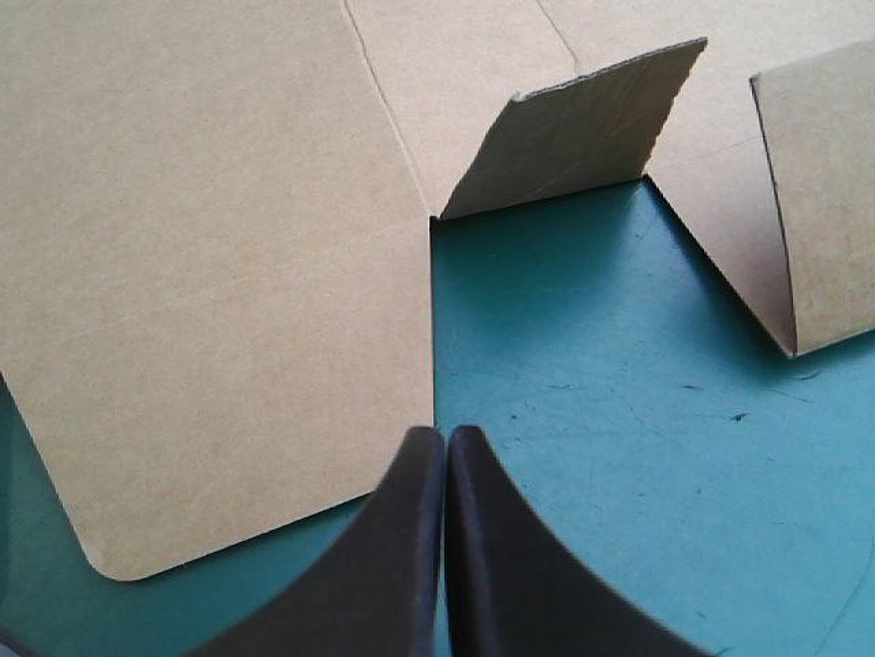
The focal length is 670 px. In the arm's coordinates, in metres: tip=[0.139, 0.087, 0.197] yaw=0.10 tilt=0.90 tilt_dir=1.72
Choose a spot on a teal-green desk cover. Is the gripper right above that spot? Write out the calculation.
Teal-green desk cover: at (697, 461)
Where the gripper would land: (458, 577)
Offset right in the image ≈ 0.083 m
Offset up in the image ≈ 0.039 m
Image right, in the arm's axes = (cos(yaw), sin(yaw)) = (cos(0.10), sin(0.10)) = (0.995, 0.100)
Image up, in the arm's axes = (-sin(yaw), cos(yaw)) = (-0.100, 0.995)
Move = offset right × image right + offset up × image up = 0.083 × (0.995, 0.100) + 0.039 × (-0.100, 0.995) = (0.079, 0.047) m
New position = tip + move = (0.139, 0.087) + (0.079, 0.047) = (0.218, 0.134) m
Distance to move = √(0.079² + 0.047²) = 0.092 m
Lined up (within 0.02 m)? 0.092 ≥ 0.02, so no
